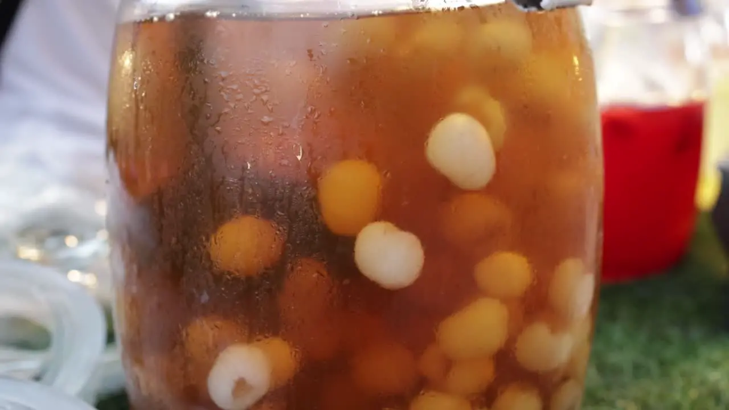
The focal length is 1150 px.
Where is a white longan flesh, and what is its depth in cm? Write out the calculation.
Location: (461, 151)
Edges: (441, 119), (484, 186)
Apparent size = √((484 - 441)² + (186 - 119)²) = 80 px
Real size ≈ 2.4 cm
Distance from the camera = focal length · real size / apparent size = 1150 · 2.4 / 80 = 34.5 cm
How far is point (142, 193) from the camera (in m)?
0.372
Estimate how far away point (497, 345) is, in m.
0.359
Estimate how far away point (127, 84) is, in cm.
38.1
